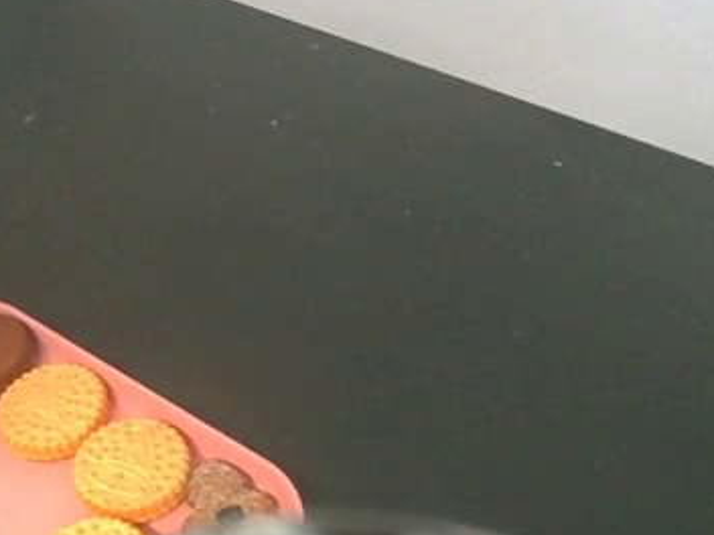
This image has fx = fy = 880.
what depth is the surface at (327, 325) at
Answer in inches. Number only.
16.5
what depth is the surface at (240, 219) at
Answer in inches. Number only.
18.7
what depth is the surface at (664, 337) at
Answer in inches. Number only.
16.5
